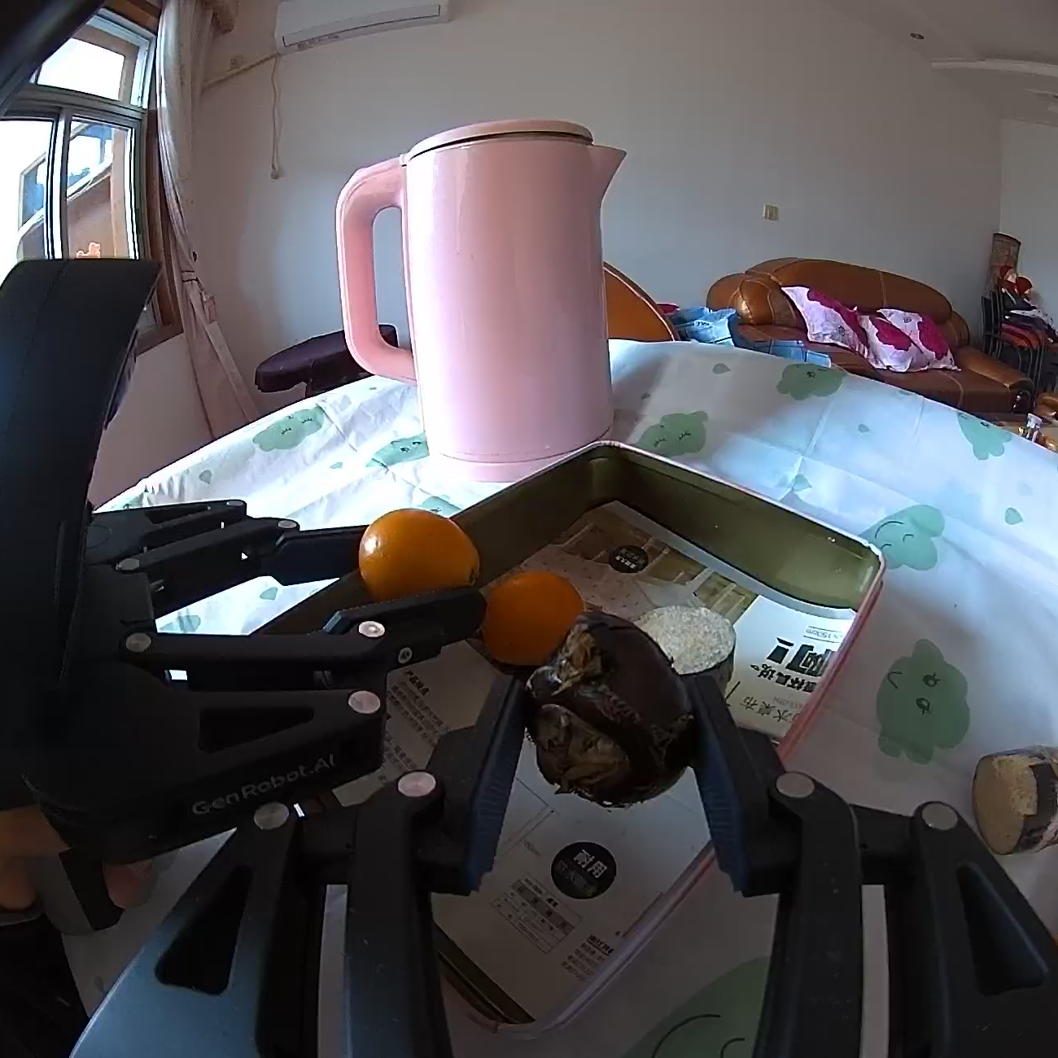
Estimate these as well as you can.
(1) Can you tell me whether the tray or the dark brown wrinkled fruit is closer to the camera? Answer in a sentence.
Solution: The dark brown wrinkled fruit is the nearer one.
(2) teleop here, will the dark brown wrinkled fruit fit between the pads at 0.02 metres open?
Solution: Nope.
